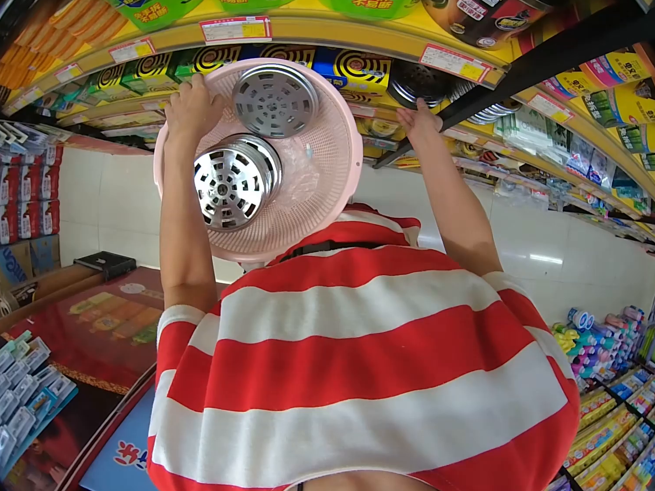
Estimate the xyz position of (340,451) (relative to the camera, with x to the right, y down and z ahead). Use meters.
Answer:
(0.007, 0.124, 0.127)

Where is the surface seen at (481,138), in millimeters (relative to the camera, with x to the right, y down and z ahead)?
(364, -256, 526)

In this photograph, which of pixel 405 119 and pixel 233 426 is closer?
pixel 233 426

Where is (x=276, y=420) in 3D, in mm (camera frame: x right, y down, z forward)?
(-36, 118, 152)

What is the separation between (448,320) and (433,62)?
0.306 meters

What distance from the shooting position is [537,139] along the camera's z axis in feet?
1.473

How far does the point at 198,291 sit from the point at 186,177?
0.457ft

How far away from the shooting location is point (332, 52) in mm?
386

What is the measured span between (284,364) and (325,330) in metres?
0.045

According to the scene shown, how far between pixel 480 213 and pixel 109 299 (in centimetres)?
136.2

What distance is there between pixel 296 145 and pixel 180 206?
0.251 m

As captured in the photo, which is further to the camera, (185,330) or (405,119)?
(405,119)

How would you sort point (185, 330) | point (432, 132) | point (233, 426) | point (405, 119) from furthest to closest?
1. point (405, 119)
2. point (432, 132)
3. point (185, 330)
4. point (233, 426)

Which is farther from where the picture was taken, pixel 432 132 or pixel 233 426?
pixel 432 132

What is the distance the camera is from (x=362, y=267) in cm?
27.1

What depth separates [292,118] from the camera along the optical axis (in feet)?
1.321

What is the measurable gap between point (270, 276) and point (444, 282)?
0.566ft

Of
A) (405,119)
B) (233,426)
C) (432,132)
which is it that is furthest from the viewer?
(405,119)

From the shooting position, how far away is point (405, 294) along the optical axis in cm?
22.6

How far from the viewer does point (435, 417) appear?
134 mm

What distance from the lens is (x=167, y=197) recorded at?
287 millimetres

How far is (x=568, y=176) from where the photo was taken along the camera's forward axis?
1.682ft

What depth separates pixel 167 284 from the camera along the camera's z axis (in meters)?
0.287
